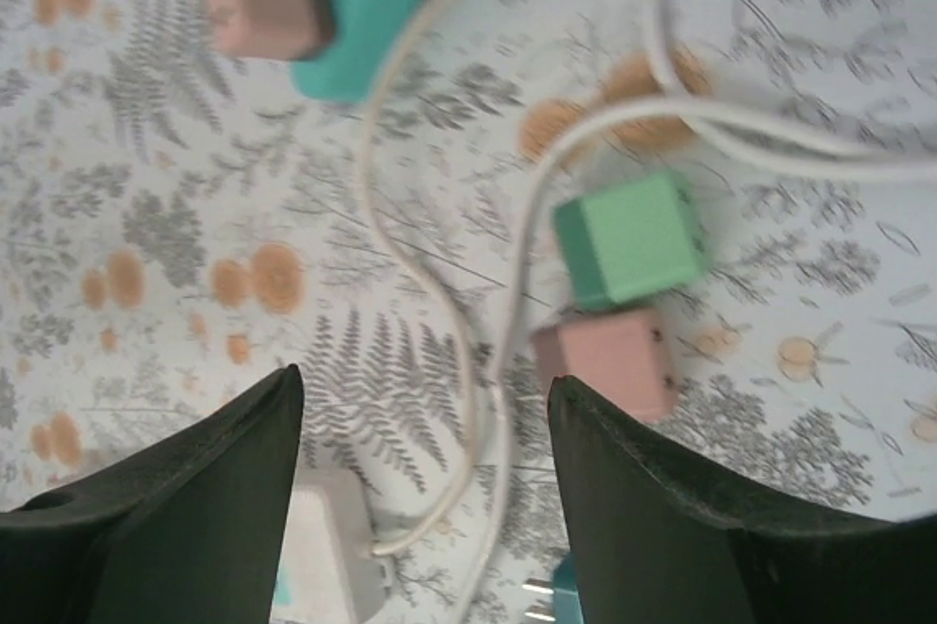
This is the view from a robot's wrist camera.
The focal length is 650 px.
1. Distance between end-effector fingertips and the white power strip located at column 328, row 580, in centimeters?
around 22.1 centimeters
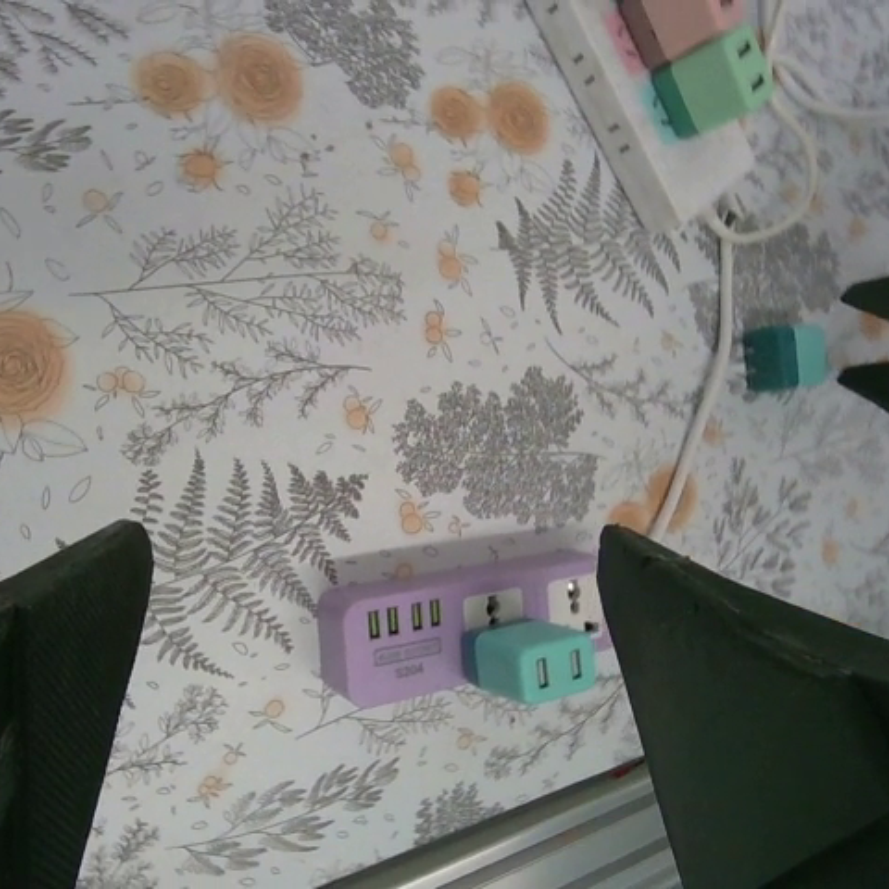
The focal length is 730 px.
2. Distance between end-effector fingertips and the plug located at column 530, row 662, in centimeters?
around 18.0 centimeters
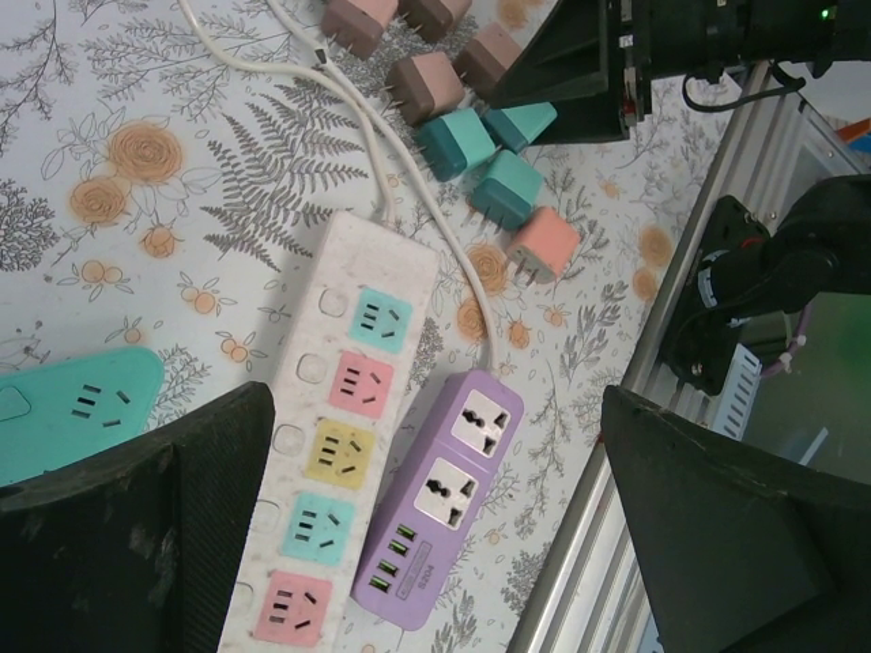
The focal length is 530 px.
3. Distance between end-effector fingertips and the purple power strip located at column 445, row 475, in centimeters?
around 19.4 centimeters
